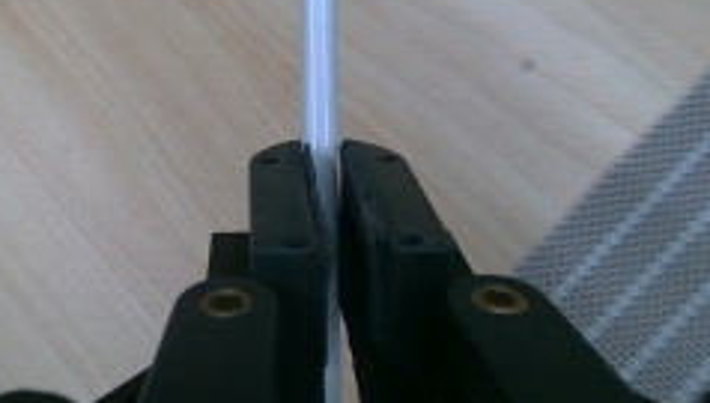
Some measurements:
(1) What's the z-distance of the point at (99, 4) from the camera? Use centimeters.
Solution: 18.2 cm.
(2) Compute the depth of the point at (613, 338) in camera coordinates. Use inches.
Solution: 7.2 in.
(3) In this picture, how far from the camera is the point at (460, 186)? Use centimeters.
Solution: 18.3 cm.
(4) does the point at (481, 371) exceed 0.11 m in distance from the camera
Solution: No.
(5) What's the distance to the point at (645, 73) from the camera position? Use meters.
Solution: 0.189 m.
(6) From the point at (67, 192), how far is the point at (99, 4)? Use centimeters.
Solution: 5.7 cm.
